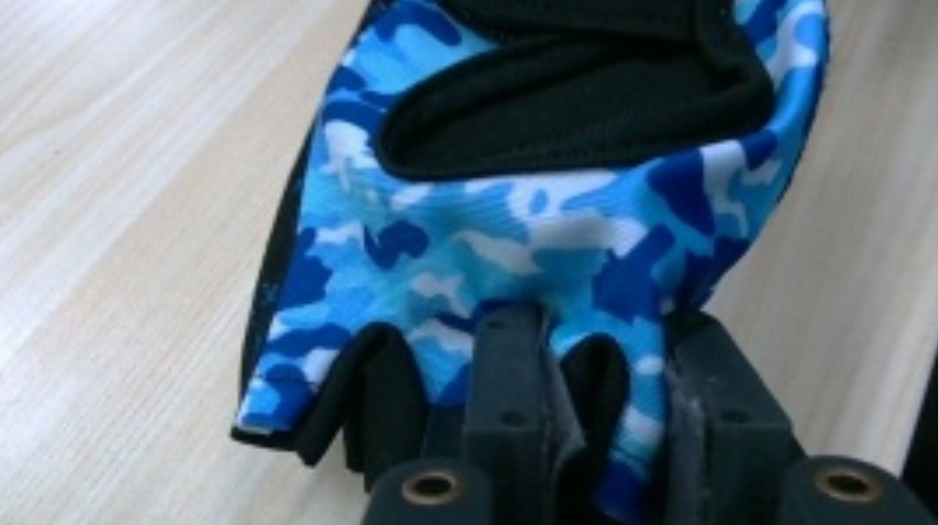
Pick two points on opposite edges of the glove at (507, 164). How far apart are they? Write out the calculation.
Actual span ≈ 5.8 cm
Edge pixels: (325, 103), (747, 244)
Span in the image = √((747 − 325)² + (244 − 103)²) = 445 px
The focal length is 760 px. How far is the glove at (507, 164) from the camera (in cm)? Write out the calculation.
Distance = focal length × actual span / span in the image = 760 × 5.8 / 445 = 9.9 cm
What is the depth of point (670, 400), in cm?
8.7
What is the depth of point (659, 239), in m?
0.089
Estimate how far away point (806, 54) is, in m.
0.089
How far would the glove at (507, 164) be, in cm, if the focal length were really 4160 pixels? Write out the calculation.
Distance = focal length × actual span / span in the image = 4160 × 5.8 / 445 = 54.2 cm
